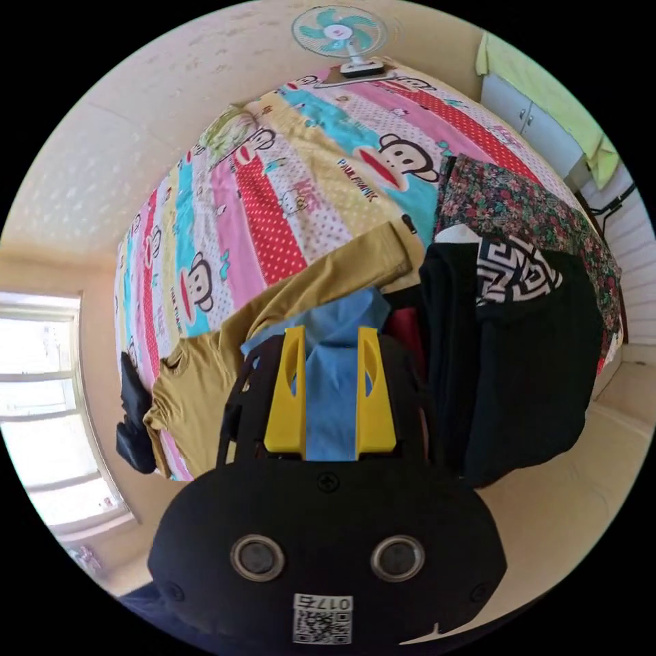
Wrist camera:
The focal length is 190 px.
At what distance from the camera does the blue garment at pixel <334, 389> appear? 29.8 cm
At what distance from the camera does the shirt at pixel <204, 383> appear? 48.7 cm
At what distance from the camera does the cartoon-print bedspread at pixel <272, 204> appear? 43.6 cm
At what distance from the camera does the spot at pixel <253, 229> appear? 45.8 cm
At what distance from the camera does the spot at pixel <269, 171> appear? 44.8 cm
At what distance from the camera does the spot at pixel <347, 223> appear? 38.2 cm
